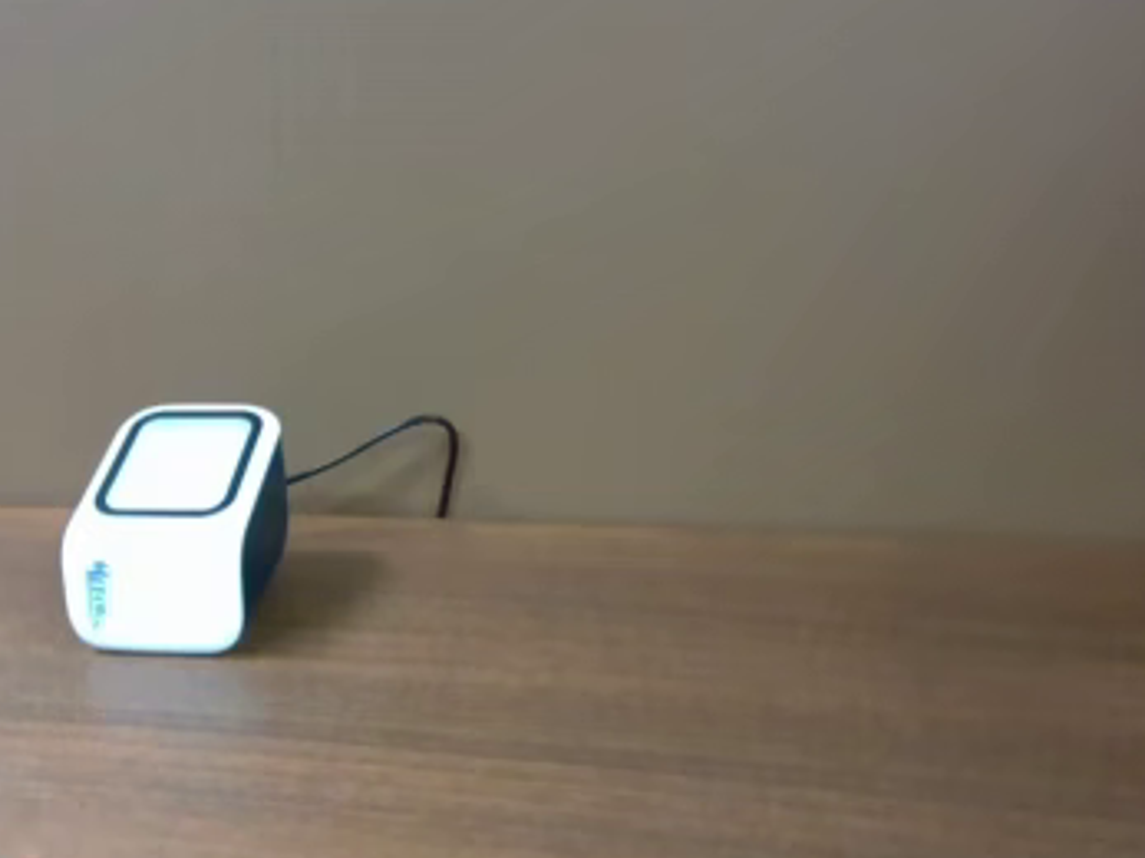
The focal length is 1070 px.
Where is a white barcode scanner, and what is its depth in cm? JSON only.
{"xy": [169, 556], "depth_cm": 49.2}
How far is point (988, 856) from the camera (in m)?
0.366
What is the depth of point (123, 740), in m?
0.451
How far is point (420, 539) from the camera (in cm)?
62.3
